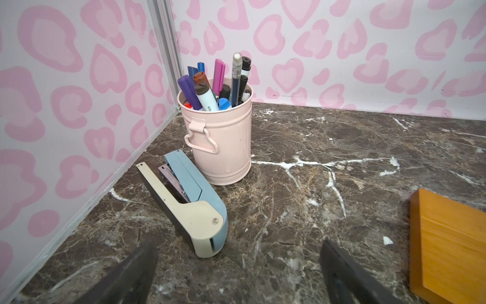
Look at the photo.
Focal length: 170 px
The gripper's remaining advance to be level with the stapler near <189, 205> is 8.1 cm.
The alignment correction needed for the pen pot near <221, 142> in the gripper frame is 1.6 cm to the left and 0.6 cm up.
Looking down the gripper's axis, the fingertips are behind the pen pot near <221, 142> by 12.5 cm.
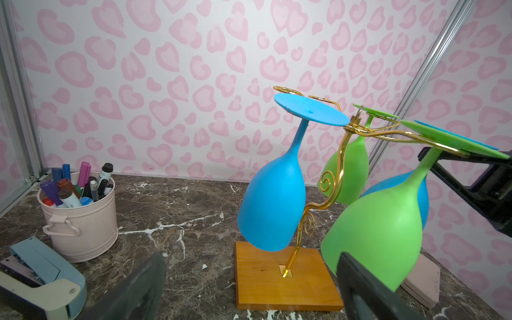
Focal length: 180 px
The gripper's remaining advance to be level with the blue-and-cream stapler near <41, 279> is 9.7 cm.
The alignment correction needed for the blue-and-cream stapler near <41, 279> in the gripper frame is 29.1 cm to the left and 16.7 cm down.
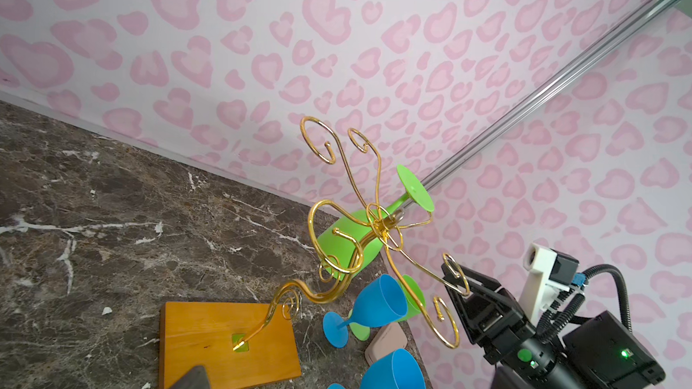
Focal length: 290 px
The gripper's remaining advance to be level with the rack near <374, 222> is 21.6 cm.
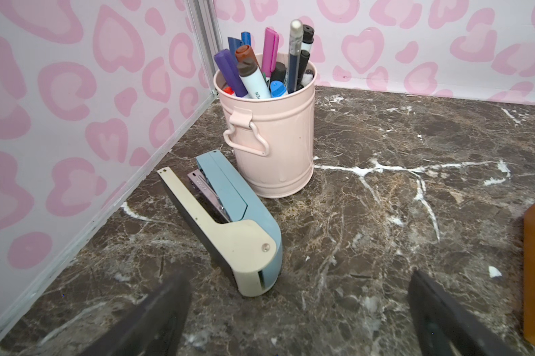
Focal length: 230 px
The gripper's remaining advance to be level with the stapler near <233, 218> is 8.9 cm.
